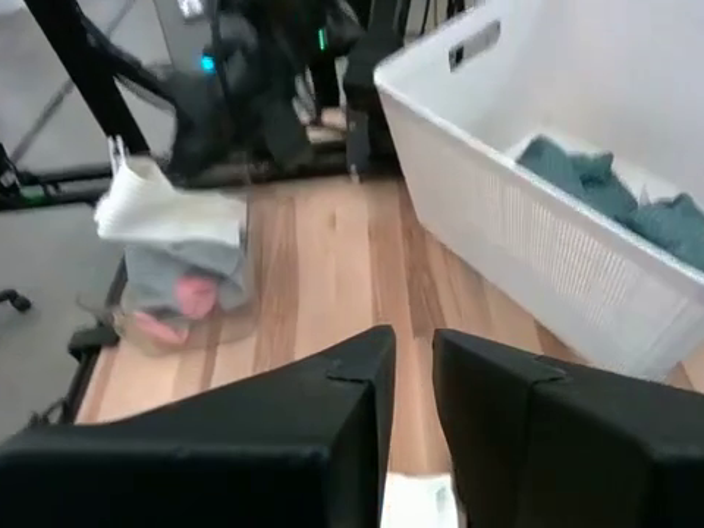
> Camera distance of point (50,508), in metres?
0.039 m
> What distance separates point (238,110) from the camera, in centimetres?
42.7 cm
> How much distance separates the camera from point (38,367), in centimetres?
161.9 cm
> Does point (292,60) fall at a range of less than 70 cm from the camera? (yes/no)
yes
